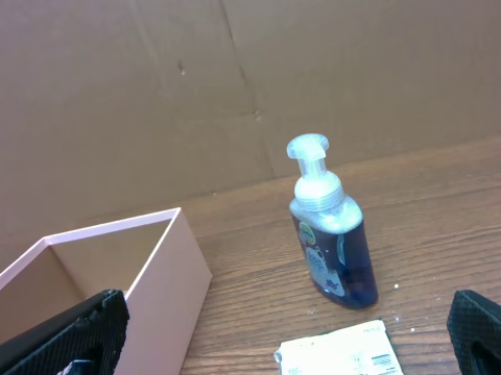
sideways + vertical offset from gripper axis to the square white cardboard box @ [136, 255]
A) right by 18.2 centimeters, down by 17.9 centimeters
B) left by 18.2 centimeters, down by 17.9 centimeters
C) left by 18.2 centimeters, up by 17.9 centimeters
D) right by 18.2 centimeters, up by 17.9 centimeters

B

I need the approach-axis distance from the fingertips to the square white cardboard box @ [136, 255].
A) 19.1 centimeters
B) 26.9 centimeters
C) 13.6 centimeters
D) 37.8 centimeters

B

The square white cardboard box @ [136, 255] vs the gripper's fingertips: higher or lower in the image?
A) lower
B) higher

B

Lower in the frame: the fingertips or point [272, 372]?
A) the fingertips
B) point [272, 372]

B

